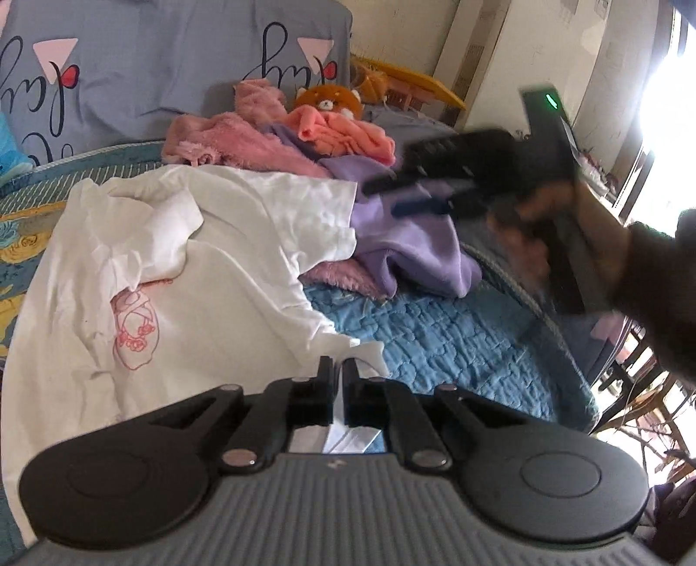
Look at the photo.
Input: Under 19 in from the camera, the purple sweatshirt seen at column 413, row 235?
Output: Yes.
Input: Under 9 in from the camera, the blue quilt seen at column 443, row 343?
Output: No.
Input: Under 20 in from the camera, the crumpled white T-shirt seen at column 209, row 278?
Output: Yes.
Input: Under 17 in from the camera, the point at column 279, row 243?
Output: Yes.
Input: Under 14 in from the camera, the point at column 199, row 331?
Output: Yes.
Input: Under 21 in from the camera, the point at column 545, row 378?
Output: Yes.
